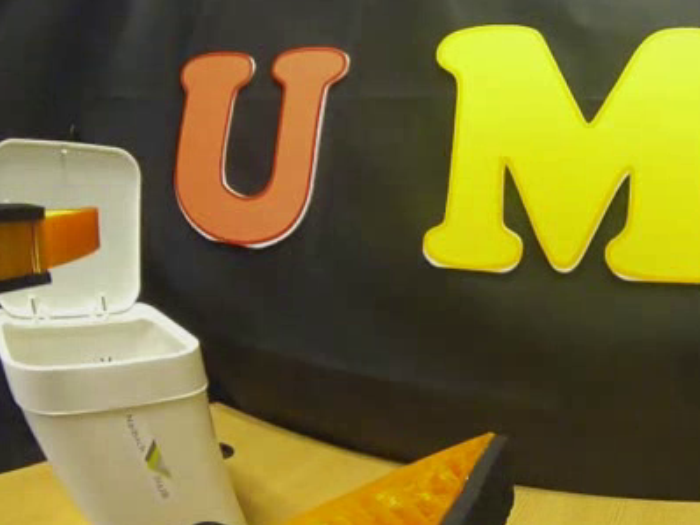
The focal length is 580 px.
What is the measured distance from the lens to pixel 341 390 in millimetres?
780

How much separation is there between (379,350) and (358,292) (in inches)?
3.40

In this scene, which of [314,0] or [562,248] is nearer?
[562,248]

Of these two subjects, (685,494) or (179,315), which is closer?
(685,494)

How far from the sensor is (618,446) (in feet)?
1.981

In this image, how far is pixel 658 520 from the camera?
56.9 centimetres

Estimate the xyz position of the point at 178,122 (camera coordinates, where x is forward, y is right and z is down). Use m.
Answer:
(0.868, -0.302, -0.228)

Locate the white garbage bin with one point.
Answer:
(123, 432)

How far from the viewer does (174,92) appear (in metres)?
0.870

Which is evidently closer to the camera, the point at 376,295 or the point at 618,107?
the point at 618,107

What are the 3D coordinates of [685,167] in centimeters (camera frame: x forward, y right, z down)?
(48.0, 33.2, -10.7)

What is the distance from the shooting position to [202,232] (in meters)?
0.852

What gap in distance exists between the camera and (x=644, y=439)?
58.2 centimetres

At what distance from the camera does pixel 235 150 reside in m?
0.801

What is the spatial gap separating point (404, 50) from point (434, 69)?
5.5cm

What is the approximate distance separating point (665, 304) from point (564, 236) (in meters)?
0.138

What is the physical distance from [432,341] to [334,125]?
0.327m

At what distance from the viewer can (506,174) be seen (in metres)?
0.591
